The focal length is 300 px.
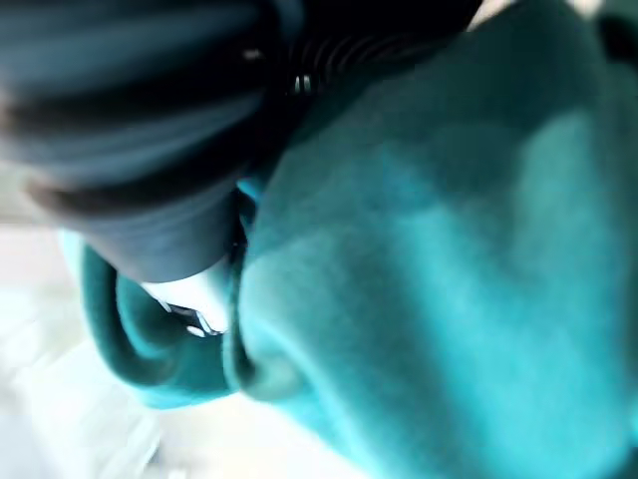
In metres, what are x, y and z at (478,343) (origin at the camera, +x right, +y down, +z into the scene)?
(0.043, 0.024, 0.078)

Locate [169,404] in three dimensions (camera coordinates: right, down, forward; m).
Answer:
(-0.039, 0.043, 0.084)

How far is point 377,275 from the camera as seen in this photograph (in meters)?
0.061

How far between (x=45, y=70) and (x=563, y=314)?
106 millimetres

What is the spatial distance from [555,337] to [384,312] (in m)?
0.038

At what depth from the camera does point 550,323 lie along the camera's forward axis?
0.227 feet

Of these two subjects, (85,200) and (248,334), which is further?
(248,334)

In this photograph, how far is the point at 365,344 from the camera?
7.3cm

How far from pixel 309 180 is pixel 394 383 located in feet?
0.177

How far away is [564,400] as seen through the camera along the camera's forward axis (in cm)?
6.3

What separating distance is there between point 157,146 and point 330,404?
0.068 m

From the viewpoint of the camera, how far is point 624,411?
50mm

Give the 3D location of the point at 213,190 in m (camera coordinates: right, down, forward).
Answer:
(-0.019, -0.012, 0.060)

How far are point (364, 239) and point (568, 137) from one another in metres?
0.035

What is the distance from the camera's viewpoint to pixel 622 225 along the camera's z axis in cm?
5.0

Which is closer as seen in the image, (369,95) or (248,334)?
(369,95)

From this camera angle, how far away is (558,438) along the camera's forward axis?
0.065m

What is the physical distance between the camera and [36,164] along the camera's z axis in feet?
0.159

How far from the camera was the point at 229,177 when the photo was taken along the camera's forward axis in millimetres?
62

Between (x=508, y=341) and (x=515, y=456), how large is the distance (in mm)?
26
